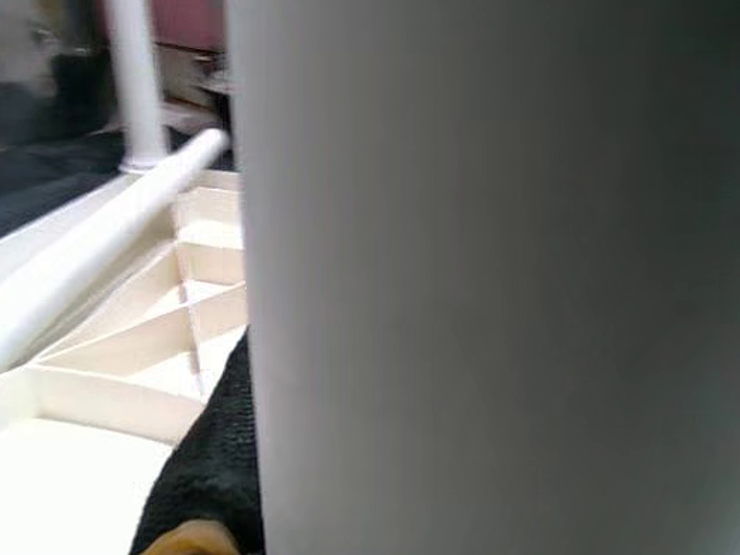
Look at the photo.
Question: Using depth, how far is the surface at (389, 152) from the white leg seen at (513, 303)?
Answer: 1.6 cm.

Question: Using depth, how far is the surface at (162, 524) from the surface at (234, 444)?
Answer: 1.2 cm.

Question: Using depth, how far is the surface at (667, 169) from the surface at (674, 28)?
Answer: 1.0 cm.

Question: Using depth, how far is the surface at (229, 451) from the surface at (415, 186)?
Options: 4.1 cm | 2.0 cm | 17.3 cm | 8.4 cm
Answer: 4.1 cm

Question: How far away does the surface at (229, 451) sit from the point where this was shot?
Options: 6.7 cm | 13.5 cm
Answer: 6.7 cm

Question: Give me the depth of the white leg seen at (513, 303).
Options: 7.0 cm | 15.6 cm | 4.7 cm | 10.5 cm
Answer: 4.7 cm

